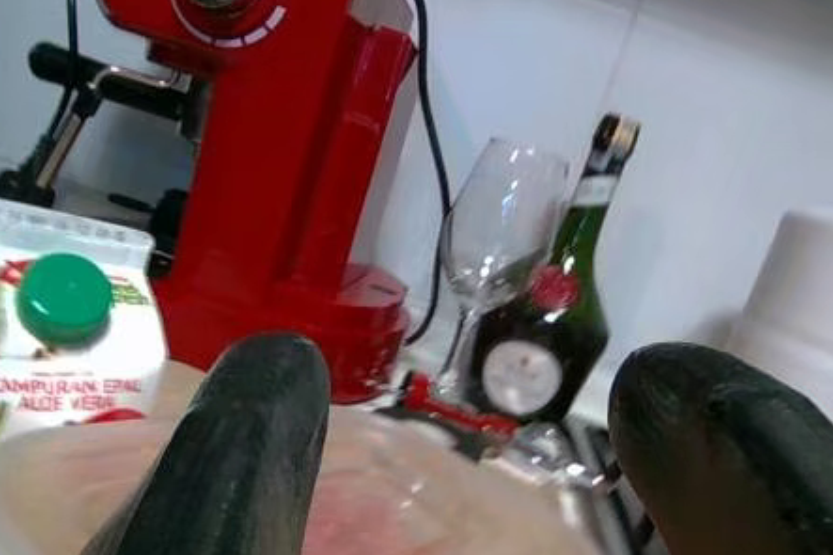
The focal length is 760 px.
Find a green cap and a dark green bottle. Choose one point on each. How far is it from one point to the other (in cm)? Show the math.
Green cap: pixel (62, 303), depth ~ 24.1 cm
Dark green bottle: pixel (538, 345), depth ~ 54.8 cm
Offset across the image ~ 20.5 cm
Depth offset = 54.8 - 24.1 = 30.7 cm
Straight-line distance = sqrt(offset across the image**2 + depth offset**2) = sqrt(20.5**2 + 30.7**2) = 36.9 cm
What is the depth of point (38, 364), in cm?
23.8
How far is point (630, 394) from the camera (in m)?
0.095
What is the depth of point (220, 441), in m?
0.068
